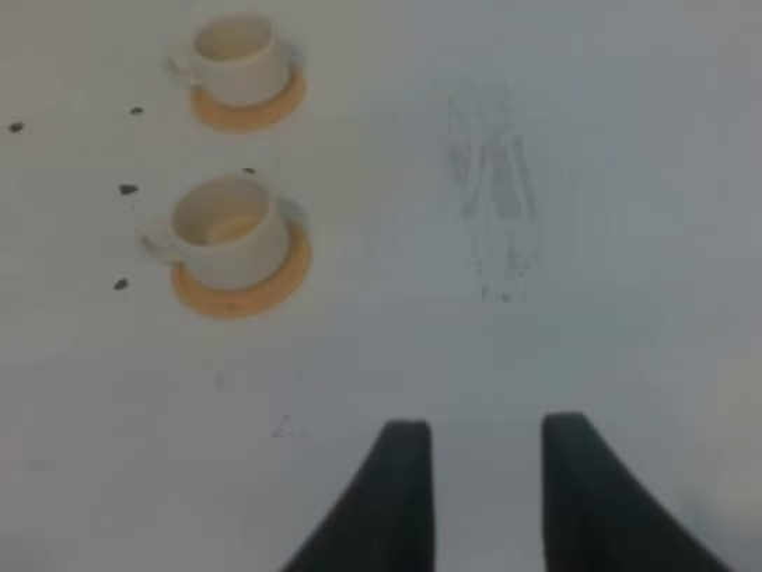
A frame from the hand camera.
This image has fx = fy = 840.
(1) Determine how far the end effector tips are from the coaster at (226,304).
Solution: 32.3 cm
